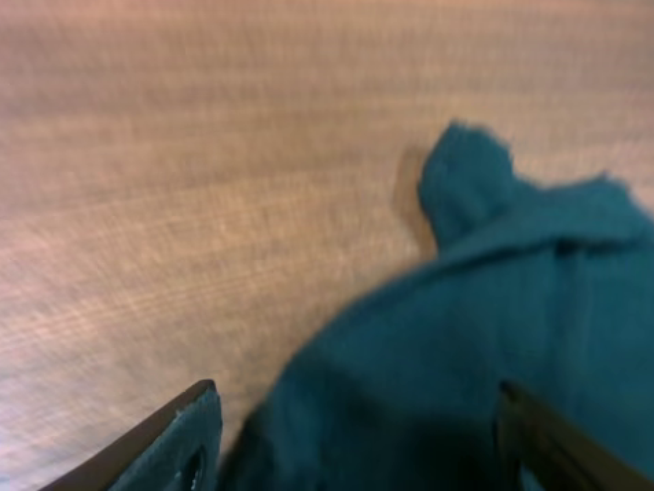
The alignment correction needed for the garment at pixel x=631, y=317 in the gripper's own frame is 11.5 centimeters to the right and 3.8 centimeters down.
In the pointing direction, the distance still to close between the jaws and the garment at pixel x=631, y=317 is 8.5 centimeters.
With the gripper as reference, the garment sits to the right.
